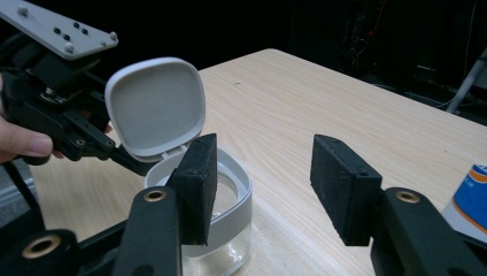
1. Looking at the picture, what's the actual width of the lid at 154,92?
I'd put it at 7.6 centimetres.
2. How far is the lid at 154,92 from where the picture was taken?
It's about 19.6 centimetres away.
